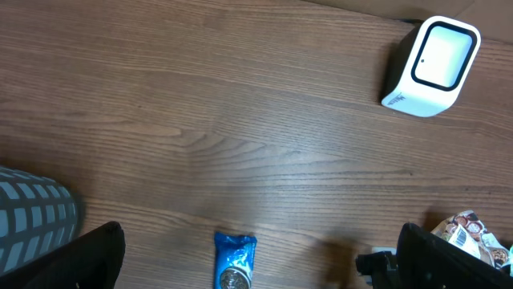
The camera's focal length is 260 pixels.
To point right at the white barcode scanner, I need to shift 24.4 cm right and 1.3 cm up.
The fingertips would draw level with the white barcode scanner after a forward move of 30.7 cm.
